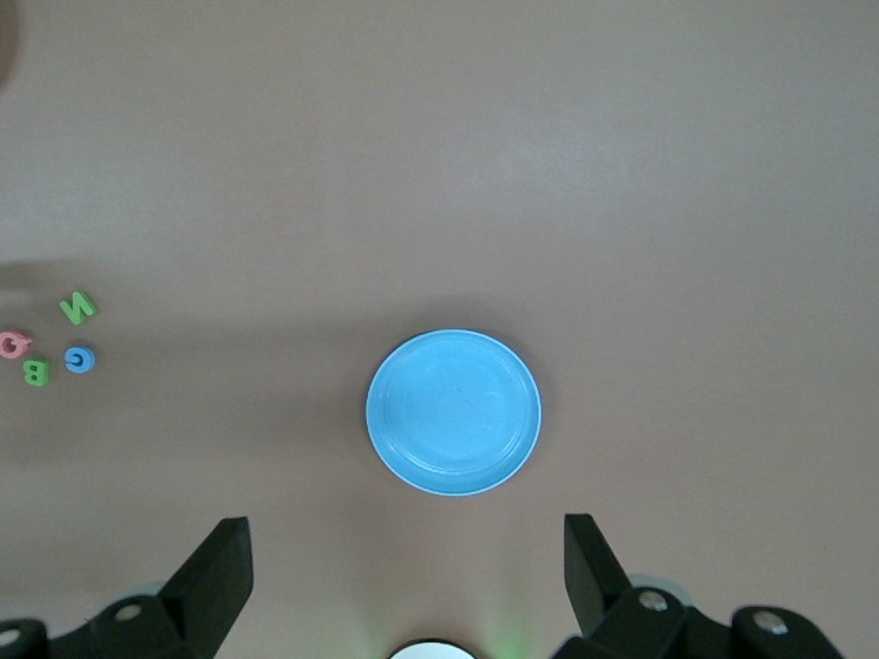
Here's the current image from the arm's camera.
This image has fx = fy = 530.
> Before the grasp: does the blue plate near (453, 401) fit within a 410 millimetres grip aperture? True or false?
true
